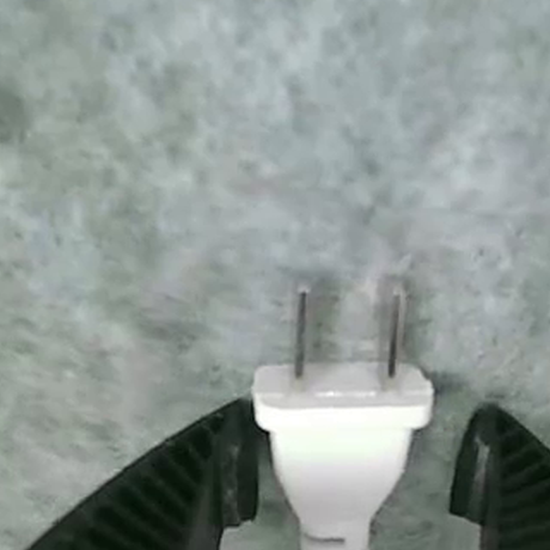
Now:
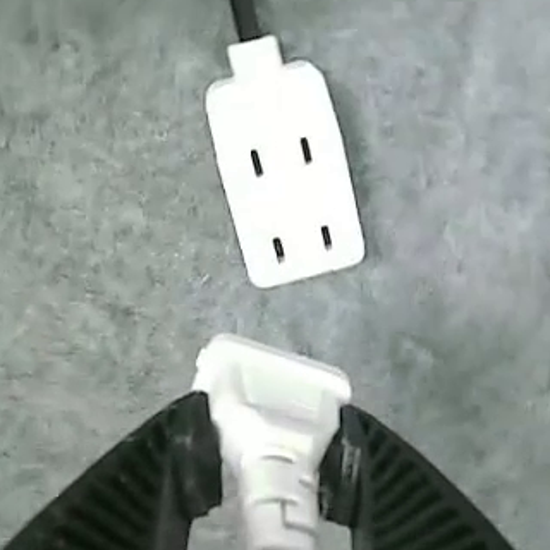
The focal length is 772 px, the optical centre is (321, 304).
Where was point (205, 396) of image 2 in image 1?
moved
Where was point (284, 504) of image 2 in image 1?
moved
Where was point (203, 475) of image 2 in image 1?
on the gripper
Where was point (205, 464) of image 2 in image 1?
on the gripper
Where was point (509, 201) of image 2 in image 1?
out of view
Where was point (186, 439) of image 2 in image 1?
on the gripper
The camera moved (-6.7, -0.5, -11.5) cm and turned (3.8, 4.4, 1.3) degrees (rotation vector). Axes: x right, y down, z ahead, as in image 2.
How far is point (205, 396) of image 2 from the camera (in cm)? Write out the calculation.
In image 1: it moved, so can't triangulate
Depth by eye ~ 12.9 cm
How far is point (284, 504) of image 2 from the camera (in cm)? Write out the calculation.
In image 1: it moved, so can't triangulate
Depth by eye ~ 11.3 cm
